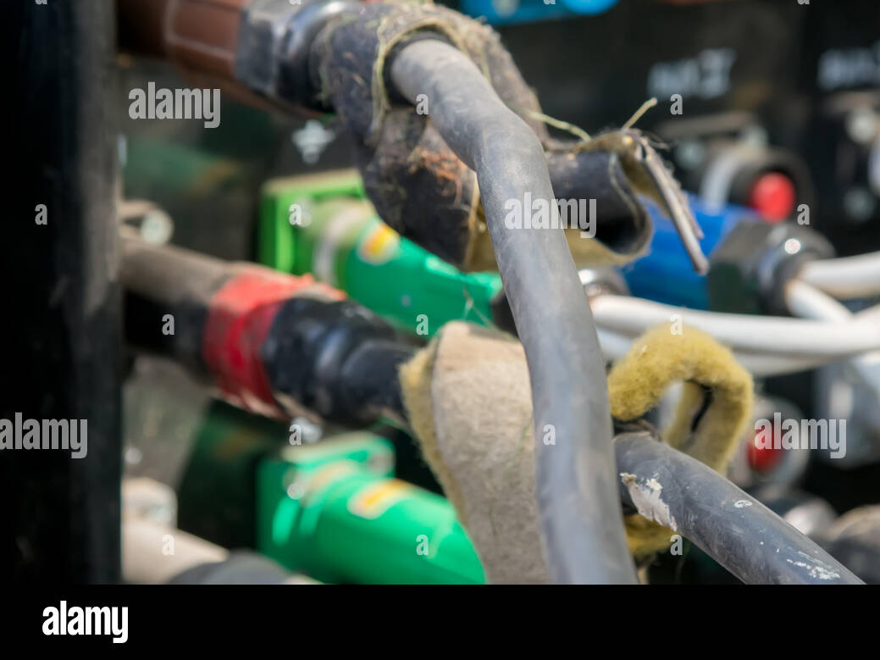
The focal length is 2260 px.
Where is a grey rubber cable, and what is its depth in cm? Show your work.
Pixel: (535, 318)
Opposite edges: (447, 44), (615, 582)
Size in the image = √((615 - 447)² + (582 - 44)²) = 564 px
True size ≈ 15.9 cm
Distance = focal length × true size / size in the image = 2260 × 15.9 / 564 = 63.7 cm
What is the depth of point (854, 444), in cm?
122.9
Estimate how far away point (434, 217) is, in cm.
78.6
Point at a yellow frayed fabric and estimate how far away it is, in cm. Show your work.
Pixel: (696, 379)
Opposite edges: (663, 549), (692, 329)
Size in the image = √((692 - 663)² + (549 - 329)²) = 222 px
True size ≈ 7.3 cm
Distance = focal length × true size / size in the image = 2260 × 7.3 / 222 = 74.3 cm
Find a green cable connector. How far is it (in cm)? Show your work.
Pixel: (367, 255)
Opposite edges: (261, 200), (490, 323)
Size in the image = √((490 - 261)² + (323 - 200)²) = 260 px
True size ≈ 11.5 cm
Distance = focal length × true size / size in the image = 2260 × 11.5 / 260 = 100.0 cm
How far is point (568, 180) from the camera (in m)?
0.755
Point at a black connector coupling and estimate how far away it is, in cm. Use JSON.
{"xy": [287, 37], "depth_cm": 83.2}
